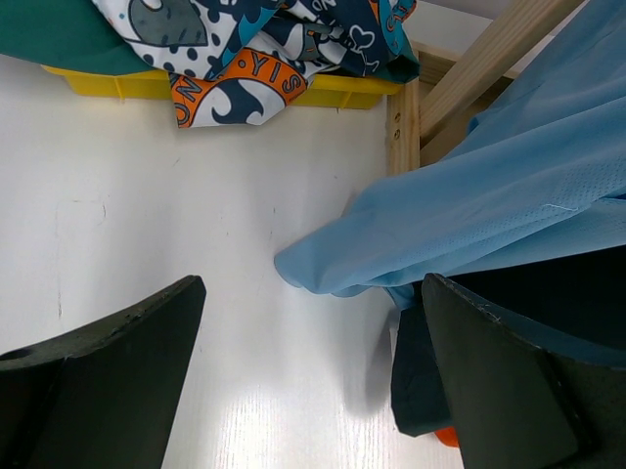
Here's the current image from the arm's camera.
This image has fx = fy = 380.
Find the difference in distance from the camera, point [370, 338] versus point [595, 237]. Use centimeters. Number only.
23.1
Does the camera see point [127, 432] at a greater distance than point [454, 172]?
No.
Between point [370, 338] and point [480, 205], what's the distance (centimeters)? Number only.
23.2
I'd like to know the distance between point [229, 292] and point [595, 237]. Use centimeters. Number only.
30.3
